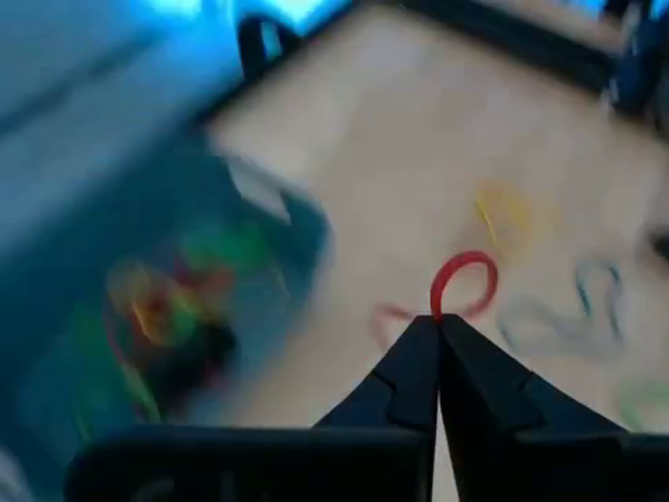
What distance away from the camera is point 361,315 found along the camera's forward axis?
33.5 centimetres

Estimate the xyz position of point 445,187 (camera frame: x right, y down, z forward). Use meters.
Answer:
(0.102, -0.058, 0.407)

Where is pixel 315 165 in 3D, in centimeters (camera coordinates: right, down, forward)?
(-1.6, -7.8, 41.5)

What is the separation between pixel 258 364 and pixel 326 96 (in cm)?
28.7

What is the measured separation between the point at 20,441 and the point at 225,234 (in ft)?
0.568

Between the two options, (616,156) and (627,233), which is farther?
(616,156)

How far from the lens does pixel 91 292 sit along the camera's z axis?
0.318m

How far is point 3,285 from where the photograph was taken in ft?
0.866

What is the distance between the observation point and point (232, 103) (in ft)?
1.492

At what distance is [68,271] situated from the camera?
0.296 m

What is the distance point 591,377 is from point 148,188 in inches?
13.44

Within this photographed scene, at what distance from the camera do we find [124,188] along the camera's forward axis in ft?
0.997

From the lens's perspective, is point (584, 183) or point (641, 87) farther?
point (641, 87)

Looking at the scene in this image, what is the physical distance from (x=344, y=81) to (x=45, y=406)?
0.384 m

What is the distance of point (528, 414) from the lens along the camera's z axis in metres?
0.058

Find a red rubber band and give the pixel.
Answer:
[466,283]

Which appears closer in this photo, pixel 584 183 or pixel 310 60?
pixel 584 183

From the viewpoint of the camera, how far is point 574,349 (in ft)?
1.061
